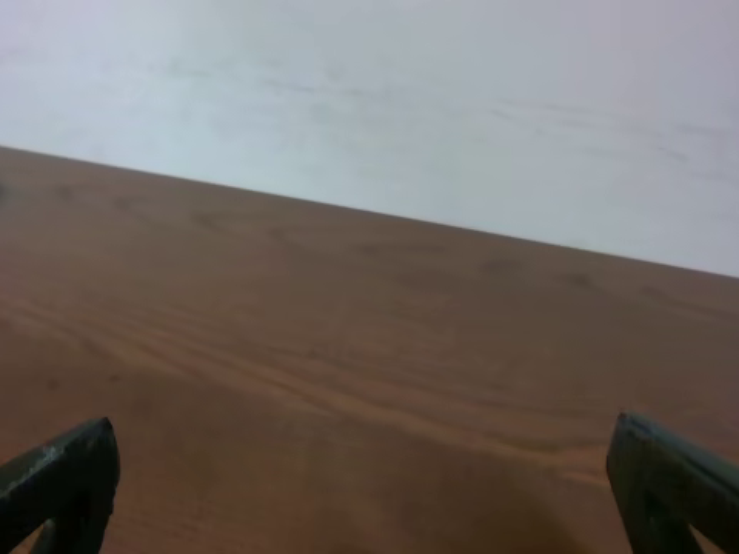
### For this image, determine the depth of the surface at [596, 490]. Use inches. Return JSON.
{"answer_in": 11.7}

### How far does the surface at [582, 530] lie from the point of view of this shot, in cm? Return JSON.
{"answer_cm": 27.4}

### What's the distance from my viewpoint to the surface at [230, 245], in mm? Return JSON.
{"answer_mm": 516}

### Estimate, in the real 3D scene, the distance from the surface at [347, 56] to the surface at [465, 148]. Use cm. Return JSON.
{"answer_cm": 16.5}

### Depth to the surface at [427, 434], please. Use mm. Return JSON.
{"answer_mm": 323}

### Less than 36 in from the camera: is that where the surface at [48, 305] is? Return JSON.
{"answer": true}

